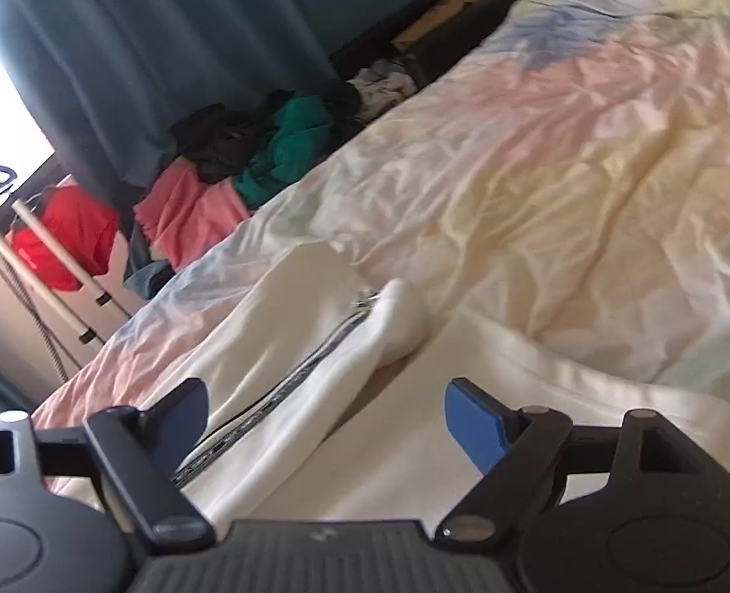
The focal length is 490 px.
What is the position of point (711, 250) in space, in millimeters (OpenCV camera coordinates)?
(260, -30, 302)

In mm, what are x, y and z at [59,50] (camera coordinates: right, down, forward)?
(-975, -787, 1225)

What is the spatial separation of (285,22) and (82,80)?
0.712 metres

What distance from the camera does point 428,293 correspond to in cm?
43.8

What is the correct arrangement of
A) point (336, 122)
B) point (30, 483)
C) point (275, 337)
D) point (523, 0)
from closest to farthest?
1. point (30, 483)
2. point (275, 337)
3. point (523, 0)
4. point (336, 122)

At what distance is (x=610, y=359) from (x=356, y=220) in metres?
0.365

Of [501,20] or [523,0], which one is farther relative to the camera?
[501,20]

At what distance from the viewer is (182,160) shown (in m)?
1.450

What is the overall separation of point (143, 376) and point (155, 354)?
0.106 feet

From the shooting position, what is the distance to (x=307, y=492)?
31.8 centimetres

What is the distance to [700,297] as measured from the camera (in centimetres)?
28.9

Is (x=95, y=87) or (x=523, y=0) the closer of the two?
(x=523, y=0)

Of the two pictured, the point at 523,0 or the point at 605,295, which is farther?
the point at 523,0

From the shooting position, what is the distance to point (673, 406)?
8.51 inches

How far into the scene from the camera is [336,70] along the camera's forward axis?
1606 millimetres

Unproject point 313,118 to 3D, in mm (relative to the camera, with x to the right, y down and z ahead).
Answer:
(-127, -453, 1201)

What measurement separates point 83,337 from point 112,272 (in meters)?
0.308

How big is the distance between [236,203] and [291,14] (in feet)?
2.450

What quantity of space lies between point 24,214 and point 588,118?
1.345 meters

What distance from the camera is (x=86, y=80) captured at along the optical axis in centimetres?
130.3

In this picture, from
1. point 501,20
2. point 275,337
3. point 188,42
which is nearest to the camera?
point 275,337

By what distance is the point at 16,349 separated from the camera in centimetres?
155.7

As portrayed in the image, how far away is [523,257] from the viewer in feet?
1.358
